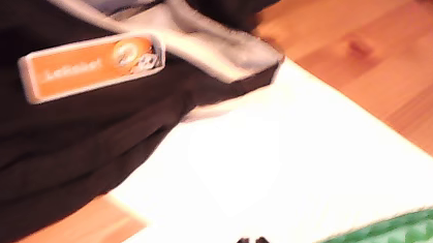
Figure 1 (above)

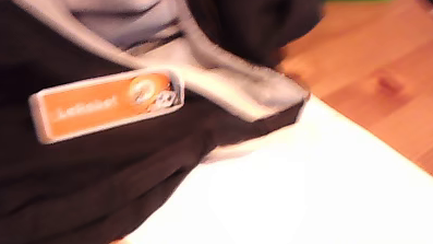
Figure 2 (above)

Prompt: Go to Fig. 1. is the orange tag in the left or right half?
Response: Left

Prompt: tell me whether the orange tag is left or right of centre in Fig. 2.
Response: Left

